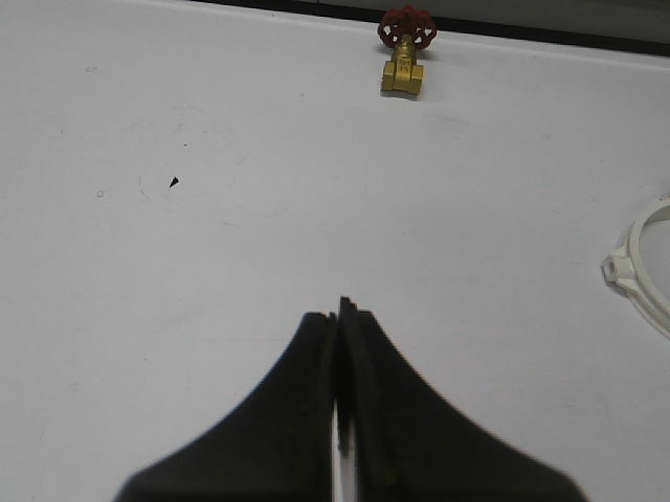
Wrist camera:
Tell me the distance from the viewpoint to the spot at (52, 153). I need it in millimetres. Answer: 384 millimeters
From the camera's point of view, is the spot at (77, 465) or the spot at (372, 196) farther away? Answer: The spot at (372, 196)
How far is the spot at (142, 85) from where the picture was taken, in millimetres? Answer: 432 millimeters
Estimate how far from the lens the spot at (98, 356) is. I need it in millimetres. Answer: 300 millimeters
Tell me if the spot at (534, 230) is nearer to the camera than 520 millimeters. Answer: Yep
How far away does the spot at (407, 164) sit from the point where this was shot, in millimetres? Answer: 400 millimeters
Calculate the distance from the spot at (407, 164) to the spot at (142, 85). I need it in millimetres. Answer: 231 millimeters
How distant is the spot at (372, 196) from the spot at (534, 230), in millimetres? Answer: 119 millimeters
